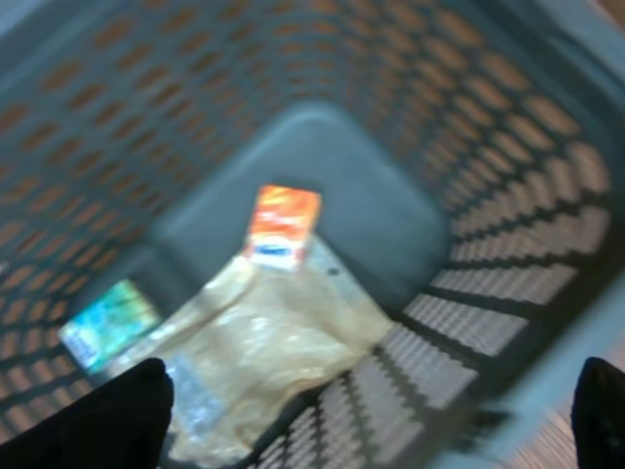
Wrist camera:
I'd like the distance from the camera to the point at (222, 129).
approximately 396 mm
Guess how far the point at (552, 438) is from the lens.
approximately 408 mm
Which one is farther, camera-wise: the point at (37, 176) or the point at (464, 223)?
the point at (464, 223)
